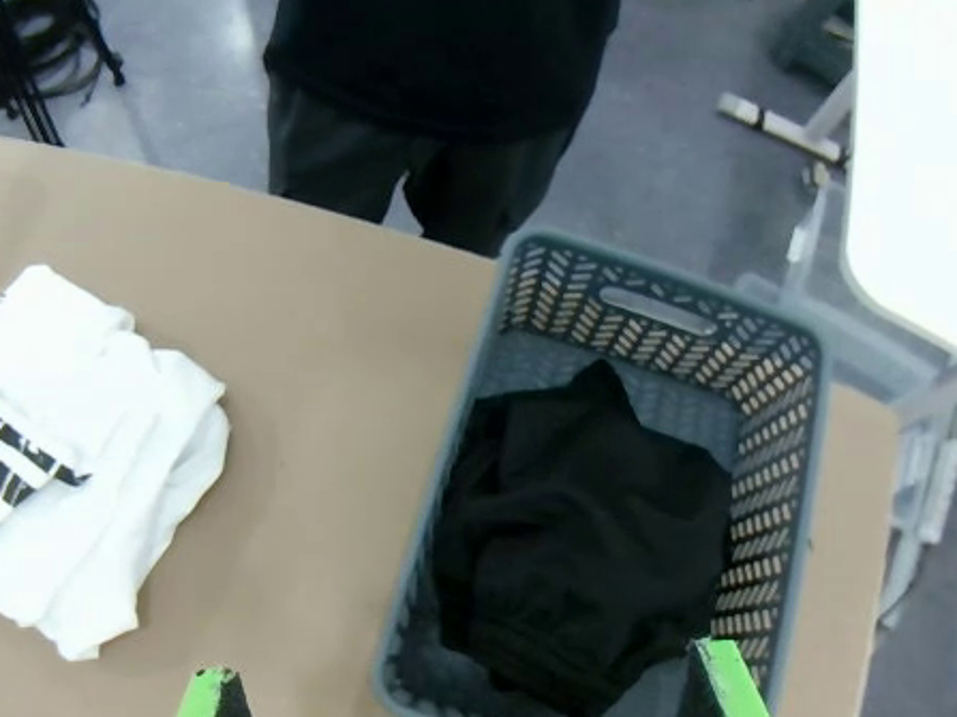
The width of the black cloth at 581,525 is 16.2 cm.
The z-distance from the camera to the basket at 724,375 is 55.8 cm.
Measured point to point, the basket at 724,375 and the black cloth at 581,525 are 22.0 cm apart.
